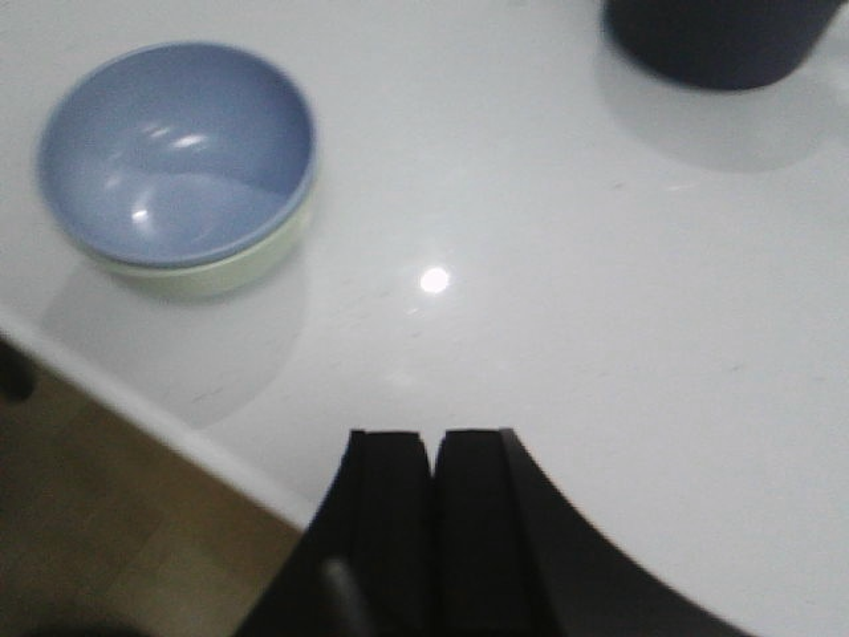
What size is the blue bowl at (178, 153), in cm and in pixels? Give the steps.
Actual span ≈ 13.1 cm
Edge pixels: (40, 155), (313, 155)
Apparent span = 313 - 40 = 273 px
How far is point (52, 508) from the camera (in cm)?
107.8
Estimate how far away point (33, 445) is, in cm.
113.1
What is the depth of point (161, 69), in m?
0.357
